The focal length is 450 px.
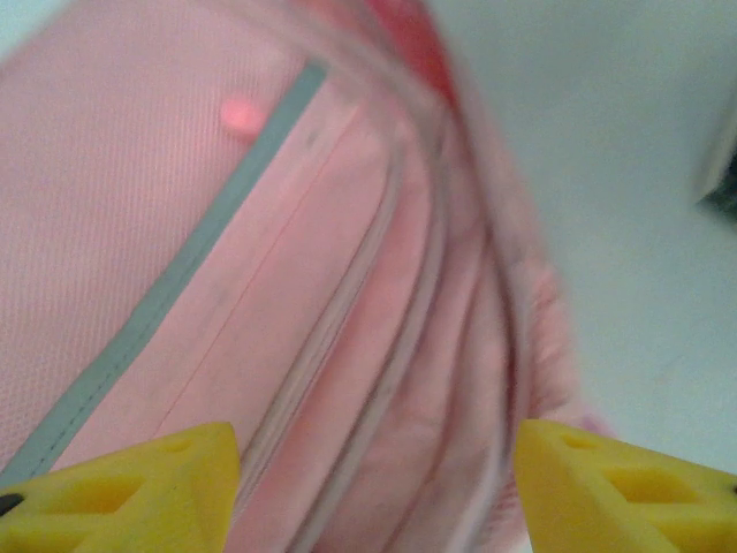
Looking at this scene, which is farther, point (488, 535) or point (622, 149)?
point (622, 149)

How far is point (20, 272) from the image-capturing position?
0.140 m

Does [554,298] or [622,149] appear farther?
[622,149]

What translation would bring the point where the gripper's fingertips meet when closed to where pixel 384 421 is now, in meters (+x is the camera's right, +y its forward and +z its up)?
(0.004, 0.063, -0.015)

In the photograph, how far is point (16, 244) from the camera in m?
0.142

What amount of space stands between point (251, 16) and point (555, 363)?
0.185 meters

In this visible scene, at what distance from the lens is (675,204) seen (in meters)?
0.266

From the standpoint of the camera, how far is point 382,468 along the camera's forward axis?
0.153 metres

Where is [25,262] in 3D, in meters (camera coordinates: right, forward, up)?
(-0.108, 0.141, 0.004)

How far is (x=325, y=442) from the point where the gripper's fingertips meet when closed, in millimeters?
58

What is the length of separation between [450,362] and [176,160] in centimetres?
12.2

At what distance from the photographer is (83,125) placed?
15.7 centimetres

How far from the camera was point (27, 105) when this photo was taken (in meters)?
0.155

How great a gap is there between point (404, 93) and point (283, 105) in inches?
2.40

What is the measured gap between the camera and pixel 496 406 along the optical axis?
6.12 inches

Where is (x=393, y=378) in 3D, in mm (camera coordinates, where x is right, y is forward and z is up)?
(9, 160, -36)

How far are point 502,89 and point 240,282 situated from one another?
0.204 meters

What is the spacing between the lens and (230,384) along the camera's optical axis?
5.53 inches

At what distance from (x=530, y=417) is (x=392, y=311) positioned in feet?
0.197

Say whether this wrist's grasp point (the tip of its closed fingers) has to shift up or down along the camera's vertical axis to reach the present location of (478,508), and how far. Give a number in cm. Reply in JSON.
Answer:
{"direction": "down", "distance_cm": 4.0}

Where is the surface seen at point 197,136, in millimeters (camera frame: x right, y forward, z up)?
(-63, 165, 51)

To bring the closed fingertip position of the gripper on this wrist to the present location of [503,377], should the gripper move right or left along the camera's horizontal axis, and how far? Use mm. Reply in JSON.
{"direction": "right", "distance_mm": 46}

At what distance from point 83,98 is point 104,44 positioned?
0.082 ft

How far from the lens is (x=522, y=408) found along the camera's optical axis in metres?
0.155

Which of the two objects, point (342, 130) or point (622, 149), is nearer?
point (342, 130)
